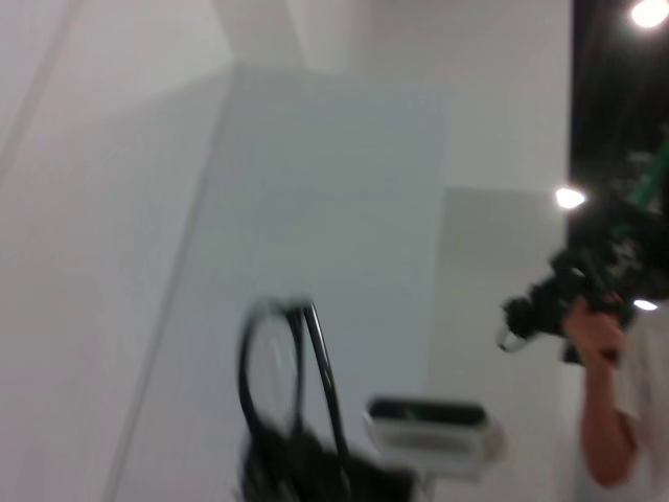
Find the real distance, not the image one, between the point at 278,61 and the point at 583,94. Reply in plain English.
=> roughly 2.877 m
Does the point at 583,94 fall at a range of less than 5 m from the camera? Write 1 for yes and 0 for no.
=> 1
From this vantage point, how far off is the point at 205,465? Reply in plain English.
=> It's roughly 0.820 m from the lens.
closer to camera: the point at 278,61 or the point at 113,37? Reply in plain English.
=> The point at 113,37, it seems.
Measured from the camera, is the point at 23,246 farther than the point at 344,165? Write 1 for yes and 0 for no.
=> 0
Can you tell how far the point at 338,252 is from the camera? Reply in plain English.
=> Estimated at 0.941 m.
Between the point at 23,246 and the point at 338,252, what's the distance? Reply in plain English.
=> It's about 0.443 m.
